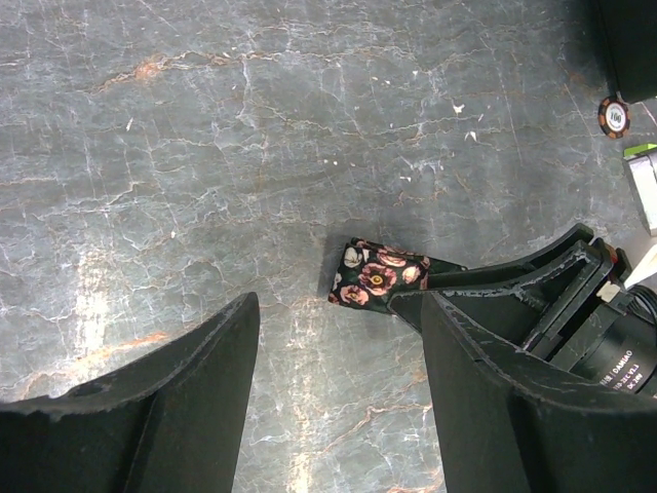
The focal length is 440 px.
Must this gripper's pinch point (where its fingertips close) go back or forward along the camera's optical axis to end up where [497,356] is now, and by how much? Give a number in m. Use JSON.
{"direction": "back", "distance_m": 0.060}

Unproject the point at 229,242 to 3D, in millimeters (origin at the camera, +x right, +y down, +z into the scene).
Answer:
(-65, -2, 296)

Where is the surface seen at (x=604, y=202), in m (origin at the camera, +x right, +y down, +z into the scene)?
(0.261, -0.041, 0.407)

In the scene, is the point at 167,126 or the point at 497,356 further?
the point at 167,126

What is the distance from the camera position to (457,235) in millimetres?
354

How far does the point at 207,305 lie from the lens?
0.291 metres

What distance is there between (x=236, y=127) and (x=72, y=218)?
0.114 m

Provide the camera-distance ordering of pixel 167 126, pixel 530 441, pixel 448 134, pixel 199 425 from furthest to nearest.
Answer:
pixel 448 134, pixel 167 126, pixel 199 425, pixel 530 441

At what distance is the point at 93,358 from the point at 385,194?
0.726ft

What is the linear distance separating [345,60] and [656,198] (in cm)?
22.0

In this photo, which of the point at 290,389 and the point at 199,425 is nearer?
the point at 199,425

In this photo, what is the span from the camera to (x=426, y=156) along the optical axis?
34.5 cm

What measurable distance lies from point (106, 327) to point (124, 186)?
0.086m

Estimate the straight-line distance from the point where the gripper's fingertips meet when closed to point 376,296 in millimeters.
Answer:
141

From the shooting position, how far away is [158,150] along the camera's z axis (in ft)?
0.929

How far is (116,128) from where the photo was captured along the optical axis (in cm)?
27.6

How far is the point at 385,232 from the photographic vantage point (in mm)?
333

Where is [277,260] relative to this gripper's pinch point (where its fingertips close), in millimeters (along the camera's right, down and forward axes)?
(-39, -10, 157)

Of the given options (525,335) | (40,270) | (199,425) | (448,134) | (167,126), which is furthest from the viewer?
(448,134)

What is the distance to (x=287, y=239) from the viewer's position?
0.309m

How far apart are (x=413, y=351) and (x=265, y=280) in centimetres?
12.7

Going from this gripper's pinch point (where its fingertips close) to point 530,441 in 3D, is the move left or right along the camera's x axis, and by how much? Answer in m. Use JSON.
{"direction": "right", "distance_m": 0.025}

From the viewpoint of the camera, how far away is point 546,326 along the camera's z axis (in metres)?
0.222

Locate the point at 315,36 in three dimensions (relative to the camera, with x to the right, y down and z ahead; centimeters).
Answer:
(-0.9, -15.1, 31.8)

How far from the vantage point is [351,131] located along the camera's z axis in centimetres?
32.5

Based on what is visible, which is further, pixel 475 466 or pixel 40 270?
pixel 40 270

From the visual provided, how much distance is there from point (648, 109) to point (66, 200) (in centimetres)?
51.4
